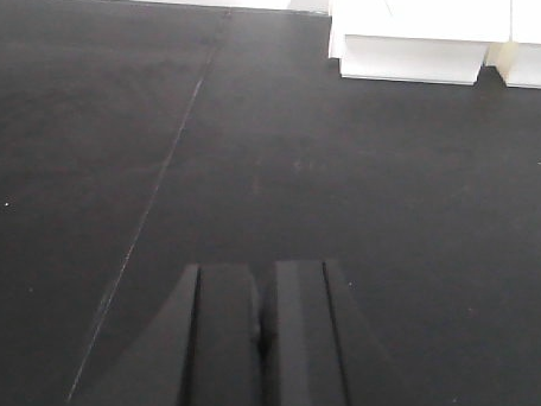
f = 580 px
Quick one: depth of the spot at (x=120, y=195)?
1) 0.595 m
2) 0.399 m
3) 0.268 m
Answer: 2
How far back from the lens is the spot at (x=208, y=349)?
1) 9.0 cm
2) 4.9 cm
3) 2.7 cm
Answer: 1
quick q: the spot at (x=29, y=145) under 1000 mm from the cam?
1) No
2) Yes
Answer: 2
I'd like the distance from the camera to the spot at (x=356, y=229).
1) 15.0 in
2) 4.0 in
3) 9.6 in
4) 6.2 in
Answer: 1
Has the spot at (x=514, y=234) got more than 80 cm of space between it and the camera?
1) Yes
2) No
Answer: 2
